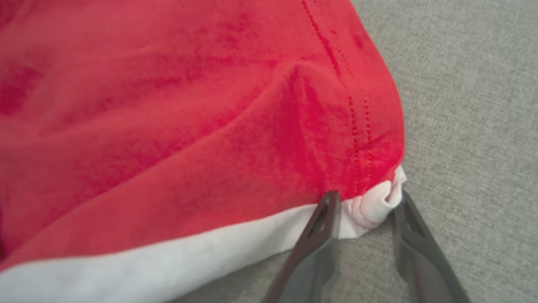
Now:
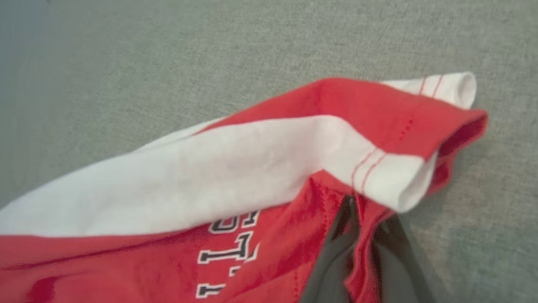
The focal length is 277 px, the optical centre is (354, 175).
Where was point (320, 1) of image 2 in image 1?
out of view
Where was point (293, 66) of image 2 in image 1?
out of view
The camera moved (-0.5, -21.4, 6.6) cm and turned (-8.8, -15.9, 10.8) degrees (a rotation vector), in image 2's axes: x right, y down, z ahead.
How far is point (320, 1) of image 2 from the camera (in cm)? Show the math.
In image 1: out of view, so can't triangulate
Depth ≈ 15.0 cm
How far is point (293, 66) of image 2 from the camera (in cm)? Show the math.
In image 1: out of view, so can't triangulate
Depth ≈ 14.1 cm
